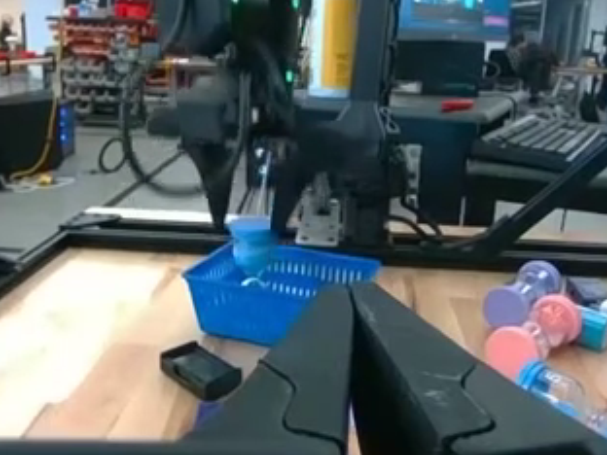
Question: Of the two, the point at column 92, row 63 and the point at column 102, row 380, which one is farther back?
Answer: That's the point at column 92, row 63.

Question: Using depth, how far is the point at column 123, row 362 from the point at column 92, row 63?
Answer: ~208 inches

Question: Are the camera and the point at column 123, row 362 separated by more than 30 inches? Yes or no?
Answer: No

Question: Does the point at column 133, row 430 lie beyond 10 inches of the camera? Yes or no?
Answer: Yes

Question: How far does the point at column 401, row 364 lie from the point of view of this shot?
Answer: The depth is 3 inches.

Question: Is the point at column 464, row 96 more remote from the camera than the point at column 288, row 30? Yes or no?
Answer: Yes

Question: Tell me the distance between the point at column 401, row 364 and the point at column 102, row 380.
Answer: Looks like 18 inches.

